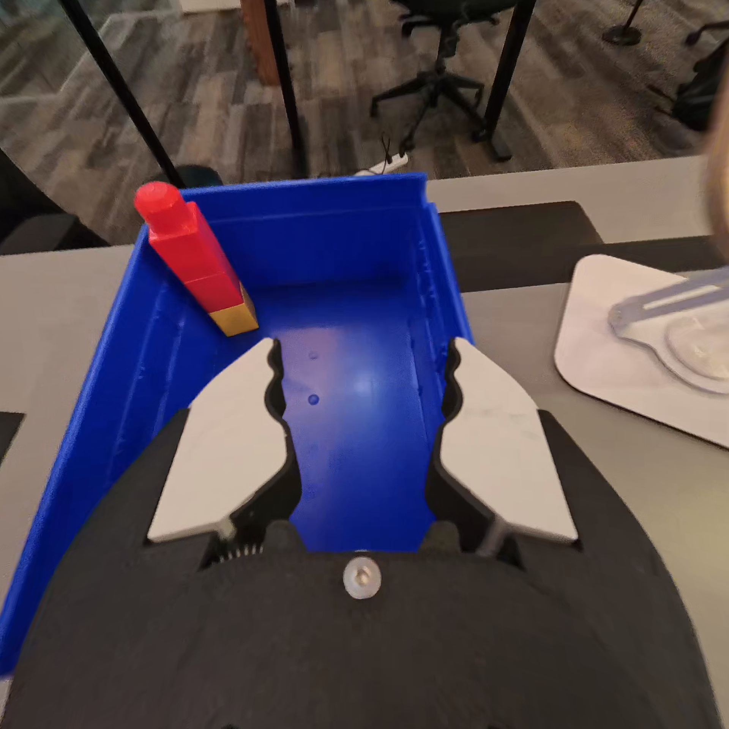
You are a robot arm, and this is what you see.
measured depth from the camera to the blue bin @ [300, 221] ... 26 centimetres.
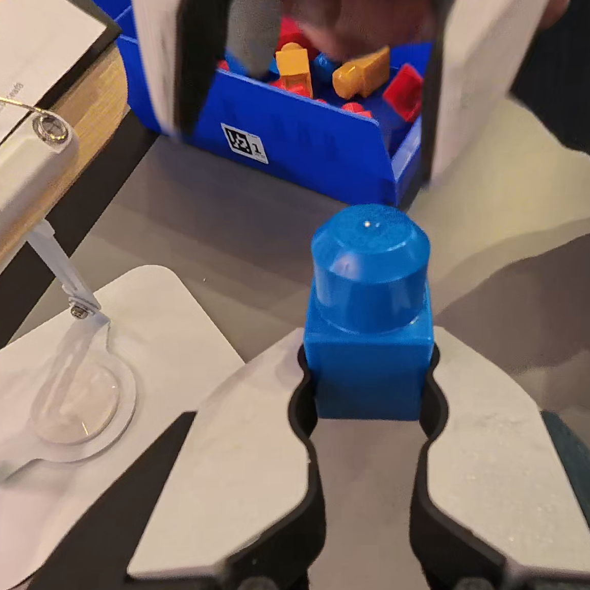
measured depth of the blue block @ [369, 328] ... 9 centimetres.
